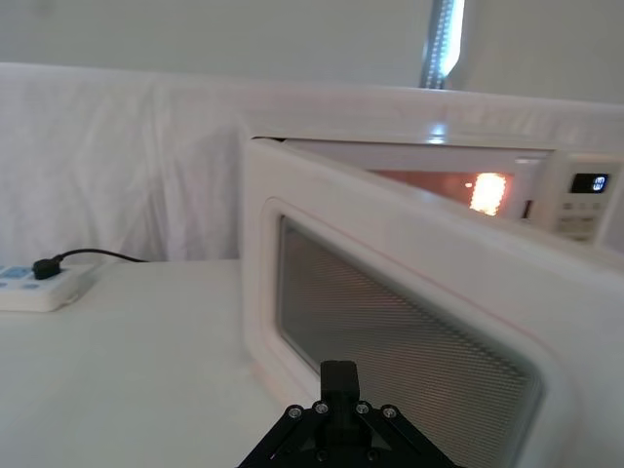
the spot at pixel (x=172, y=68) camera depth: 79.3 cm.
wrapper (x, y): Wrapper not found.
straight-line distance the white power strip at (x=34, y=288) to the spot at pixel (x=592, y=378): 59.9 cm.
